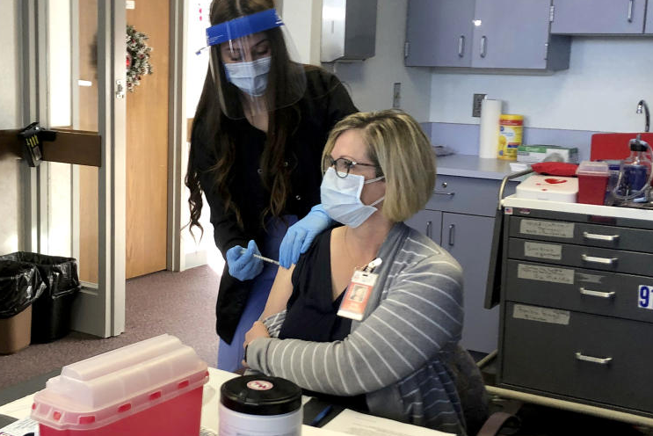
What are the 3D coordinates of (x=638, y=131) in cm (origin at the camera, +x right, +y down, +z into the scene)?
(150, -42, 415)

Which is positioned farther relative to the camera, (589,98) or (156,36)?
(156,36)

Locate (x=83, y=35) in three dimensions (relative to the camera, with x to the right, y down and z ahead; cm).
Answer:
(-111, -84, 404)

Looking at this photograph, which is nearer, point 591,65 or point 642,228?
point 642,228

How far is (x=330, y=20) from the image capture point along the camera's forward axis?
3849 millimetres

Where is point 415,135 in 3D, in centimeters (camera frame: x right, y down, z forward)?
(19, -17, 183)

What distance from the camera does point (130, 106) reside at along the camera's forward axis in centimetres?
495

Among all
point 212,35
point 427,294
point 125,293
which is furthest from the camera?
point 125,293

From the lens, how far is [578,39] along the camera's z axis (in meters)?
4.25

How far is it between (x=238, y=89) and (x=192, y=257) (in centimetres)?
341

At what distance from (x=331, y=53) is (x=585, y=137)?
1346mm

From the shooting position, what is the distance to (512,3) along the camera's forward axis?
4.14 m

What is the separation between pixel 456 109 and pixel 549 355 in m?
1.85

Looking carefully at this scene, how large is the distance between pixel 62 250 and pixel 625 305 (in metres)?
2.67

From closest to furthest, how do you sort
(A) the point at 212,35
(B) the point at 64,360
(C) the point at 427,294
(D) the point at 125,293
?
(C) the point at 427,294 < (A) the point at 212,35 < (B) the point at 64,360 < (D) the point at 125,293

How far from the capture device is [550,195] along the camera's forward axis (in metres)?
3.12

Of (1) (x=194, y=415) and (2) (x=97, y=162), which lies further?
(2) (x=97, y=162)

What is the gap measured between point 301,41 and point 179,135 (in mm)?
1677

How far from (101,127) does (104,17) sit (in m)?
0.48

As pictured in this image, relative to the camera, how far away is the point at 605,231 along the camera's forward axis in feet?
9.89

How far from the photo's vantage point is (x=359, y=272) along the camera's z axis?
1.74 m

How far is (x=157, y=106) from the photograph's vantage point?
518 centimetres

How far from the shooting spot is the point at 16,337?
3809 millimetres
